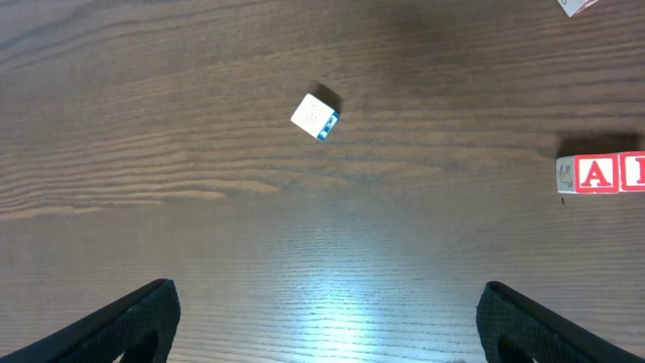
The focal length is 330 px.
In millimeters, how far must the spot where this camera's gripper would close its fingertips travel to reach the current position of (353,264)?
231

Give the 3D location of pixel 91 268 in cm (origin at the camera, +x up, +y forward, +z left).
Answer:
(-10.2, 38.5, 27.8)

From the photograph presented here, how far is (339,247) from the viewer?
1.060 ft

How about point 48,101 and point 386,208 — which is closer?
point 386,208

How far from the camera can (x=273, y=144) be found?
337 mm

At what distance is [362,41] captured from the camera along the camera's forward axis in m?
0.318

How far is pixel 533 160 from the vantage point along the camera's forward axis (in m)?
0.287

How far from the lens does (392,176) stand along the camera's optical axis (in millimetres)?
312

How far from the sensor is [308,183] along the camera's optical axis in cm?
32.9

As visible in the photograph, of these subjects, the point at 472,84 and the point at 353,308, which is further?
the point at 353,308

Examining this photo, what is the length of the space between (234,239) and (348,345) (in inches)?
6.20

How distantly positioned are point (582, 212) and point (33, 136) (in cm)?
60.4

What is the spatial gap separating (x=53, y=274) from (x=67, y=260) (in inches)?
1.06

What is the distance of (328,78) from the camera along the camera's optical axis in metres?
0.325

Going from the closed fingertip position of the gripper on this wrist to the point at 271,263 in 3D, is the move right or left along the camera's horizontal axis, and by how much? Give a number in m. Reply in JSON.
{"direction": "left", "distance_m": 0.054}

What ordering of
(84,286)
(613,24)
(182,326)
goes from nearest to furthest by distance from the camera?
(613,24), (182,326), (84,286)

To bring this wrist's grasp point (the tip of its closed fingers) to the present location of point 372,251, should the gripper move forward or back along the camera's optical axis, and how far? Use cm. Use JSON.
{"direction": "forward", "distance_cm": 22.1}

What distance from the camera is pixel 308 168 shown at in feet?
1.080

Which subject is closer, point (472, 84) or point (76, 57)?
point (472, 84)

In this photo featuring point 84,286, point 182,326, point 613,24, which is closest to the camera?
point 613,24

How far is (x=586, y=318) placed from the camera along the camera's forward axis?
0.278m

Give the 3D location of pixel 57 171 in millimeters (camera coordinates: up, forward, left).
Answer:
(13, 396, 326)

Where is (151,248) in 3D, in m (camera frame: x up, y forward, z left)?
(-0.075, 0.368, 0.196)

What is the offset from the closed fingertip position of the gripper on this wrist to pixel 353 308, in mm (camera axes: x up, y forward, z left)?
(-89, 225, -29)

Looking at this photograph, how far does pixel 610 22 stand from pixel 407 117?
18.3 centimetres

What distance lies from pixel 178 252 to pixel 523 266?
346 mm

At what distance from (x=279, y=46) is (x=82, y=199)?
0.296 meters
